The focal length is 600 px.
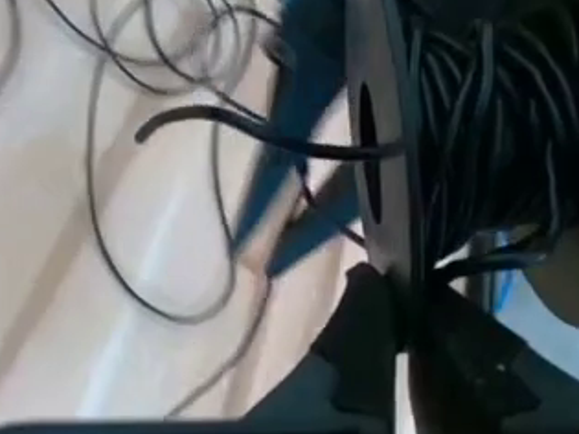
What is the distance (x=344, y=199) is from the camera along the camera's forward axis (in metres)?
0.211

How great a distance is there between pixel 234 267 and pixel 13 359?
0.130 meters

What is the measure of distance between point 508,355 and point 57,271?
263 mm

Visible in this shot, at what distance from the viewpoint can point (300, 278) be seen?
1.287 feet

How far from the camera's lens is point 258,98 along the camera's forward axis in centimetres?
41.5

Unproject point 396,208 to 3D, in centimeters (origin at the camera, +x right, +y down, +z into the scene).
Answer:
(1.8, -0.1, 10.0)

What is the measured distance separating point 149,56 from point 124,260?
129 millimetres

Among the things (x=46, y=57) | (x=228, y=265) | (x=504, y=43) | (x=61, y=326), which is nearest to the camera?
(x=504, y=43)

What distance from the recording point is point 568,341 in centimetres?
226.8

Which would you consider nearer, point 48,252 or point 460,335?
point 460,335

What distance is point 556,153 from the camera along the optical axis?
0.352 feet

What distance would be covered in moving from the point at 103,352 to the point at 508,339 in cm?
25.7

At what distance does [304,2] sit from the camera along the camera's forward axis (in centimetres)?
18.5

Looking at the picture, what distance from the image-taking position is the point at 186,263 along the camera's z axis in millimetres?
341

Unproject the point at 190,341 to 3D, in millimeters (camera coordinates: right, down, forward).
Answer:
(-53, 67, 329)

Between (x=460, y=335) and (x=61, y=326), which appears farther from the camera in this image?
(x=61, y=326)

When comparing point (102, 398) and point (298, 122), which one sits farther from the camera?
point (102, 398)

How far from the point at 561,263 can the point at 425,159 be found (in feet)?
0.133

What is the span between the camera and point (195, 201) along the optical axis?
35.8 centimetres

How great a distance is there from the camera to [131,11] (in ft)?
1.200

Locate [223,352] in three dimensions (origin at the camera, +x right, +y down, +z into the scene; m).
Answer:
(-0.036, 0.076, 0.341)

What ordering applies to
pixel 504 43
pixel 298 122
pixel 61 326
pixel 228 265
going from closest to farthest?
pixel 504 43, pixel 298 122, pixel 61 326, pixel 228 265

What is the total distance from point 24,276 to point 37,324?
0.075 ft
